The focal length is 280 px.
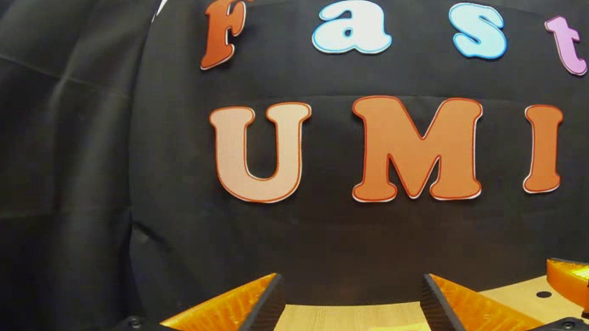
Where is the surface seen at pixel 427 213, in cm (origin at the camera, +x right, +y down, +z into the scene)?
(39.5, 17.0, 74.2)

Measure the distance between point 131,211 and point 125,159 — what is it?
0.21m

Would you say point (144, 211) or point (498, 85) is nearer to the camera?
point (498, 85)

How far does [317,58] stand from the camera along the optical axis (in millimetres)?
807

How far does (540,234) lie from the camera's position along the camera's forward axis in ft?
2.04

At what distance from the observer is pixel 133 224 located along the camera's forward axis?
858 millimetres

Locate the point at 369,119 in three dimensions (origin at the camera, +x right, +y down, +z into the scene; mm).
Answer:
(214, -152, 760)

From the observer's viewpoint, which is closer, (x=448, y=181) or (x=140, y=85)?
(x=448, y=181)

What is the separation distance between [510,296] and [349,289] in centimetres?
54.2

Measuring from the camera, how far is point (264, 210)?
84.0 cm

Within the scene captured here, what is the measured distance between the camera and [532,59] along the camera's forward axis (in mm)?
605

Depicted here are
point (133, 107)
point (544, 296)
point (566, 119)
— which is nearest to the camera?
point (544, 296)

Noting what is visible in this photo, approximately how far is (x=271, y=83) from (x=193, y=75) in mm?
318

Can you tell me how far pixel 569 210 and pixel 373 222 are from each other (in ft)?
2.48

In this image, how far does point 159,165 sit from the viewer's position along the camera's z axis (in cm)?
89.4

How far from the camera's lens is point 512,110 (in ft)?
2.10

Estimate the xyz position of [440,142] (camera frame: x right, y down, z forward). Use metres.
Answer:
(0.424, -0.076, 0.711)

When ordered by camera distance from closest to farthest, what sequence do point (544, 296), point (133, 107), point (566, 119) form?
point (544, 296) < point (566, 119) < point (133, 107)

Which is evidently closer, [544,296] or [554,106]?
[544,296]

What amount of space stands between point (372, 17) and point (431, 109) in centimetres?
41.6

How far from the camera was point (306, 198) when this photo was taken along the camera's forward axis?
0.81 meters

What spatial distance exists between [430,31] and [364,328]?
1060mm

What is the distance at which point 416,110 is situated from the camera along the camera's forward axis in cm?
73.0
